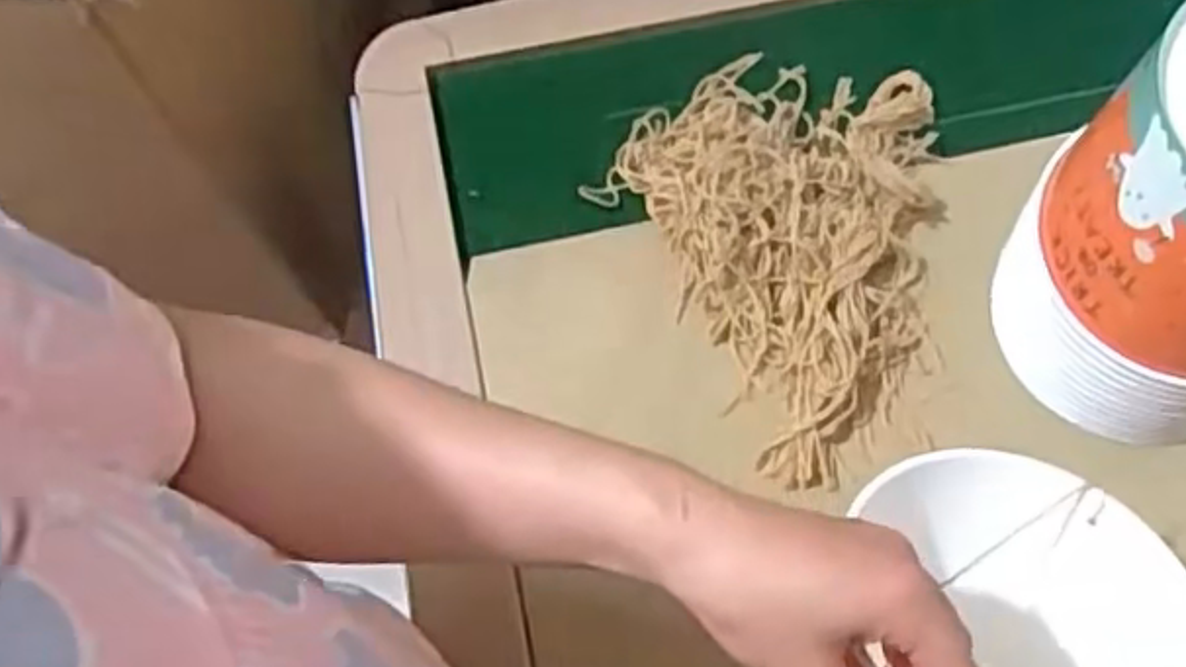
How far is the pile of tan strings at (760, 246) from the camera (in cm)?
68.3
